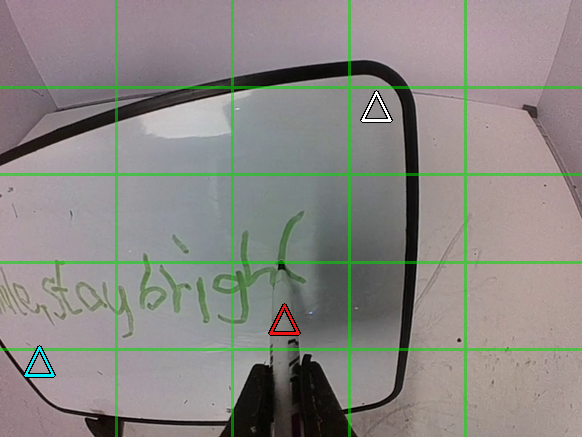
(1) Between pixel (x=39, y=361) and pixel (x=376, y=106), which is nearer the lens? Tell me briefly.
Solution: Should be pixel (x=376, y=106).
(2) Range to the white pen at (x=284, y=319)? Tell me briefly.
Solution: 0.108 m, roughly.
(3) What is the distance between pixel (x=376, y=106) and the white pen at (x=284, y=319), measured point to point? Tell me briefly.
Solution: Estimated: 0.086 m.
